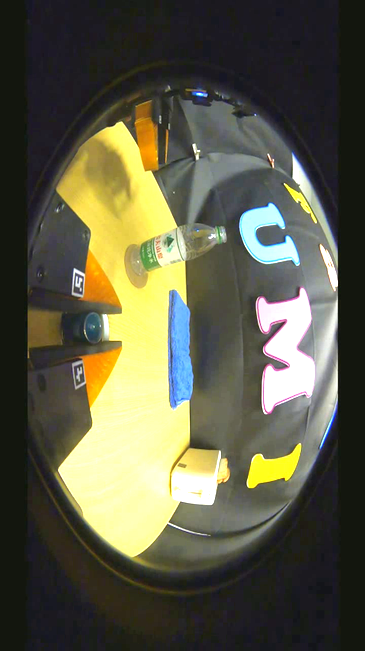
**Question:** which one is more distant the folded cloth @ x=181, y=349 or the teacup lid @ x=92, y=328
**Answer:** The folded cloth.

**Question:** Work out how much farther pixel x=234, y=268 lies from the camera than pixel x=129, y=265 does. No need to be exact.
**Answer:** 268 mm.

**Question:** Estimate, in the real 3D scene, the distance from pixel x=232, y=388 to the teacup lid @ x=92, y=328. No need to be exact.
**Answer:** 523 mm.

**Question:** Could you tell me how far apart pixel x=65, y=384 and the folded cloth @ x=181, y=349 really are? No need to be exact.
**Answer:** 470 mm.

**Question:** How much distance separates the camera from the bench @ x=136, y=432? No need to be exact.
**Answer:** 256 mm.

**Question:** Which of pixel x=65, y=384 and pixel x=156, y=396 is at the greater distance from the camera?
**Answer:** Pixel x=156, y=396.

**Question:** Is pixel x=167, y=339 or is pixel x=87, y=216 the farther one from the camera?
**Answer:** Pixel x=167, y=339.

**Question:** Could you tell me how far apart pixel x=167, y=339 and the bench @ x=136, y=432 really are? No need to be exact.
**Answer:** 272 mm.

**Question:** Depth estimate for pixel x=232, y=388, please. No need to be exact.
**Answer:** 494 mm.

